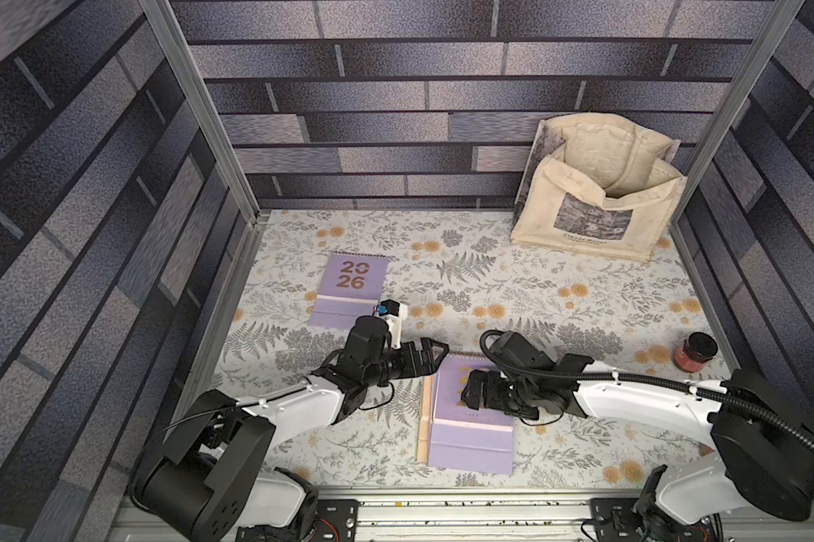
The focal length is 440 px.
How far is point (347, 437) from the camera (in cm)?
85.1
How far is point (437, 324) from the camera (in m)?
1.010
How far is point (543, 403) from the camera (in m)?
0.642
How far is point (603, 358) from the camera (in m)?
0.957
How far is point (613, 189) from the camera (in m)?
1.119
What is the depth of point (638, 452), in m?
0.833
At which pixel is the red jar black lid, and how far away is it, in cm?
(697, 349), 87.6 cm
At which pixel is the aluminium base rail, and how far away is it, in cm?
(553, 540), 74.5 cm
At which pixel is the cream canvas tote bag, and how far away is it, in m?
(608, 185), 1.135 m
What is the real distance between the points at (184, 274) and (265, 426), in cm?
63.2
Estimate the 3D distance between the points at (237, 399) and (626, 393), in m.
0.467
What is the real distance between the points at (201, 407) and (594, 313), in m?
0.837
